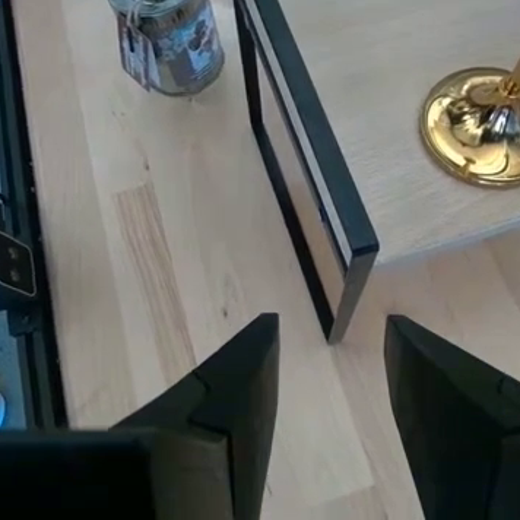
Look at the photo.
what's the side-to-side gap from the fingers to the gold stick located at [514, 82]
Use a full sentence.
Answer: To line the gripper up with the gold stick located at [514, 82], it needs to move 0.088 m right.
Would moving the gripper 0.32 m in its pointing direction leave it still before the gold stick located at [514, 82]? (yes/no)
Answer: no
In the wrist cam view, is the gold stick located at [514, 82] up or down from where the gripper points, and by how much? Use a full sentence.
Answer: The gripper's vertical error to the gold stick located at [514, 82], expressed in its own frame, is 0.054 m up.
